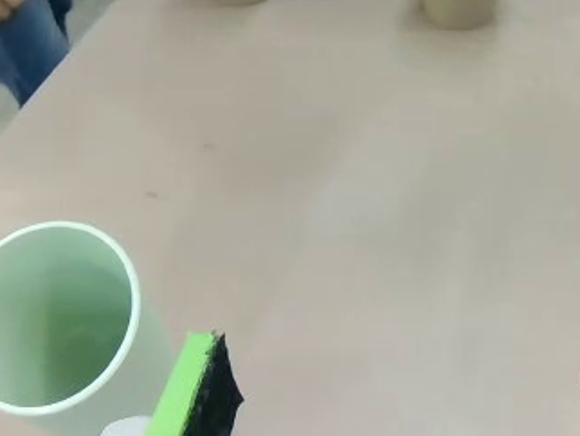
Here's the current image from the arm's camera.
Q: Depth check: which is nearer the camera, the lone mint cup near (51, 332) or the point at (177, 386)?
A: the point at (177, 386)
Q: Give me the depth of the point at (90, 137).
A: 52.0 cm
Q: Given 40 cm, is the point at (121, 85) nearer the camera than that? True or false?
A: false
